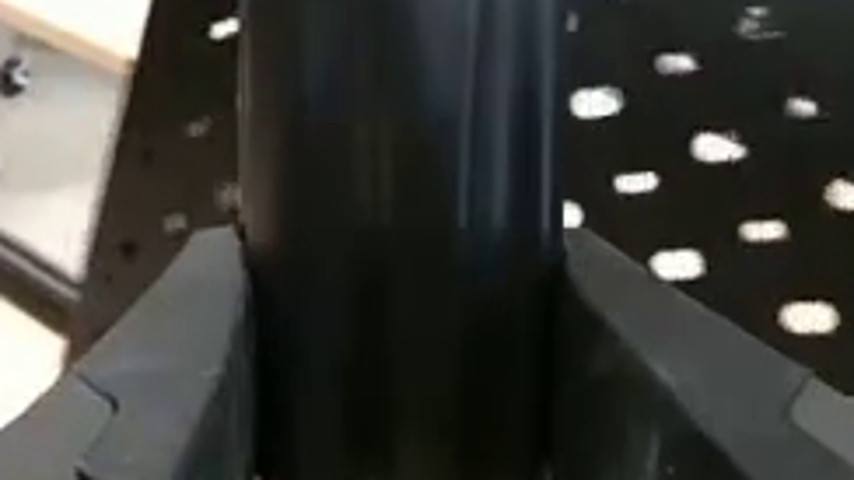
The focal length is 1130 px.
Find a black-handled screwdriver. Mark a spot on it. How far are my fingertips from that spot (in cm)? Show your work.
Where the fingertips would meet: pixel (397, 273), depth: about 10.9 cm
Black-handled screwdriver: pixel (397, 110), depth: about 8.9 cm
Forward = object depth - fingertip depth = 8.9 - 10.9 = -2.0 cm
Right of the fingertips: about -0.2 cm
Down from the fingertips: about -1.6 cm
Straight-line distance = sqrt(forward^2 + right^2 + down^2) = sqrt((-2.0)^2 + (-0.2)^2 + (-1.6)^2) = 2.6 cm
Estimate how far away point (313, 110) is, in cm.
9.2
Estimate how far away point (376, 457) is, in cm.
9.4
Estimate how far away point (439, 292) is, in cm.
9.2
